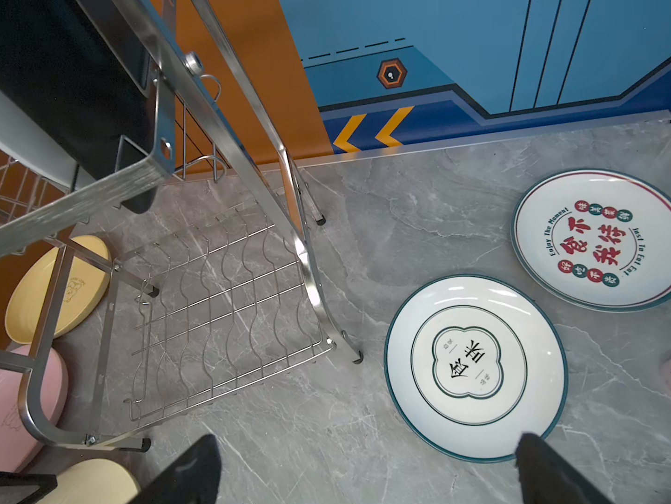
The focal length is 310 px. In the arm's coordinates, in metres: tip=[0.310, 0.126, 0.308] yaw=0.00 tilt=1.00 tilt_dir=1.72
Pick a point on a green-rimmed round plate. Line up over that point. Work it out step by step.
Green-rimmed round plate: pixel (476, 367)
Spot straight below the gripper: (426, 455)
Gap right in the picture ≈ 0.067 m
Gap up in the picture ≈ 0.085 m
Picture right, in the arm's axes = (cos(yaw), sin(yaw)) = (cos(0.00), sin(0.00)) = (1.000, 0.000)
Picture up, in the arm's axes = (-sin(yaw), cos(yaw)) = (0.000, 1.000)
Move = gap right · picture right + gap up · picture up = 0.067 · (1.000, 0.000) + 0.085 · (0.000, 1.000) = (0.067, 0.085) m
New position = tip + move = (0.310, 0.126) + (0.067, 0.085) = (0.377, 0.211) m
Length of the move = √(0.067² + 0.085²) = 0.108 m
Lined up to begin with (within 0.02 m)? 0.108 ≥ 0.02, so no
